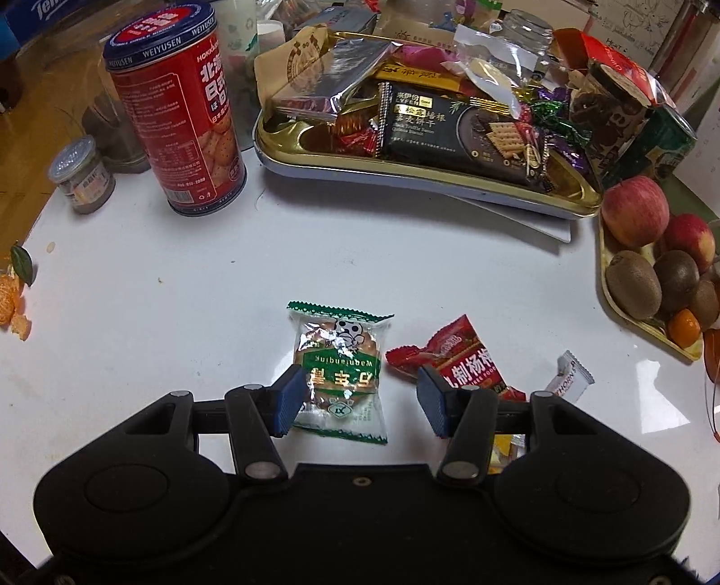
Query: depth from camera for pixel column 517, row 413
A rough figure will do.
Result: approx. 9 cm
Query: Where in the image do you see the counter, and how far from the camera (in centimetres)? It may not be in the frame, in which case answer n/a.
Result: column 158, row 279, 22 cm
Query: Does pixel column 119, row 108 lie beyond 10 cm of the camera?
Result: yes
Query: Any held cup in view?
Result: no
